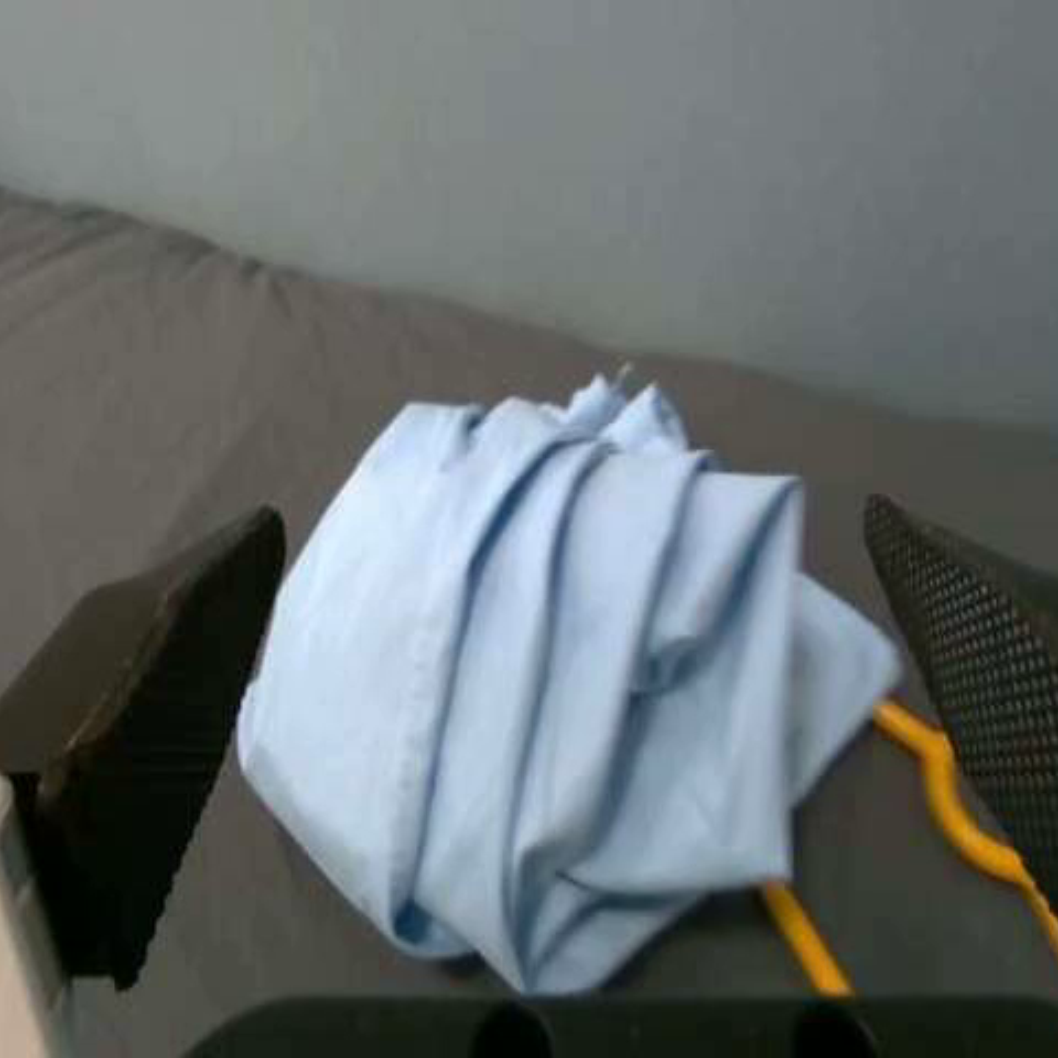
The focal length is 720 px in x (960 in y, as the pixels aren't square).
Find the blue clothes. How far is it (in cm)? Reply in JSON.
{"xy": [543, 706], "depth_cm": 27.0}
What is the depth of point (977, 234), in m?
0.440
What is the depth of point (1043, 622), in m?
0.084
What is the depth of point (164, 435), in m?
0.556
